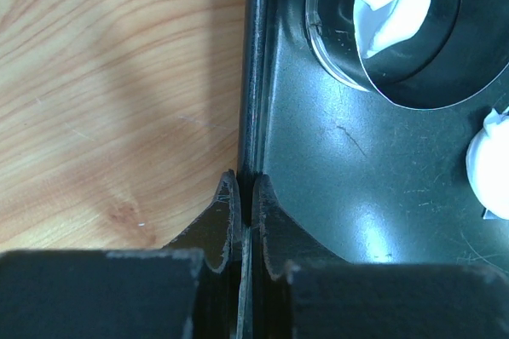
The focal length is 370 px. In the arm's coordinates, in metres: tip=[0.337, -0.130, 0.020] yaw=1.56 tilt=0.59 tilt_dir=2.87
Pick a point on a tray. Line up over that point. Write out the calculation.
Tray: pixel (361, 157)
Where the gripper would land: (243, 169)
Offset right in the picture: about 0.056 m
Offset up in the picture: about 0.002 m
Picture right, in the arm's axes = (cos(yaw), sin(yaw)) = (cos(1.56), sin(1.56)) = (0.011, 1.000)
Picture up, in the arm's axes = (-sin(yaw), cos(yaw)) = (-1.000, 0.011)
Move = offset right * picture right + offset up * picture up = 0.056 * (0.011, 1.000) + 0.002 * (-1.000, 0.011) = (-0.001, 0.056) m
Goal = tip + move = (0.337, -0.130) + (-0.001, 0.056) = (0.336, -0.074) m
Length of the move = sqrt((-0.001)^2 + 0.056^2) = 0.056 m
Lined up to begin with (within 0.02 m)? 0.056 >= 0.02, so no
